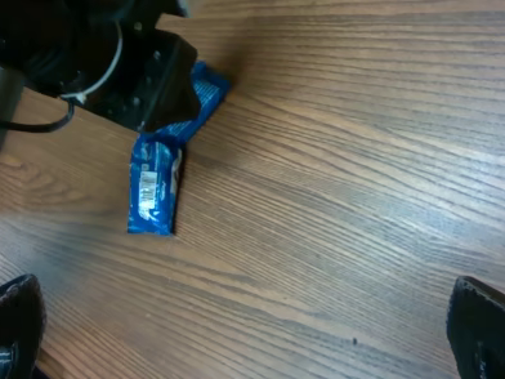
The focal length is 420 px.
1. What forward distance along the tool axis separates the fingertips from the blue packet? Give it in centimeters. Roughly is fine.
Approx. 31 cm.
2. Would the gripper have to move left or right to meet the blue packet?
Left.
